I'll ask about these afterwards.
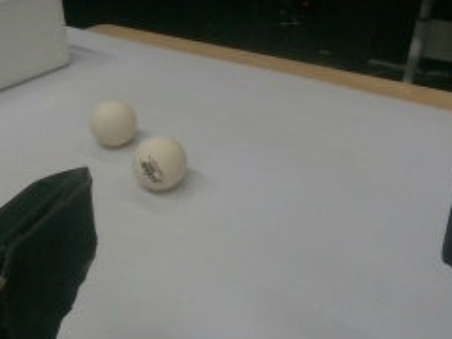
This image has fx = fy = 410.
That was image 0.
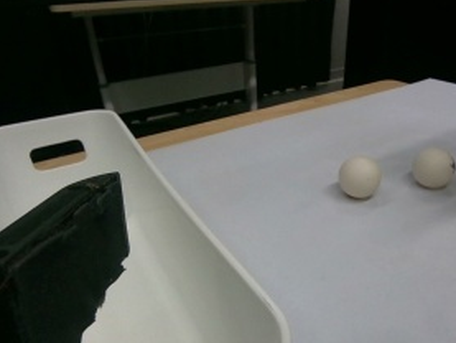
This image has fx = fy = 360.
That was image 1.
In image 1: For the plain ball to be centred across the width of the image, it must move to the left.
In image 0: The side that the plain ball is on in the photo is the left.
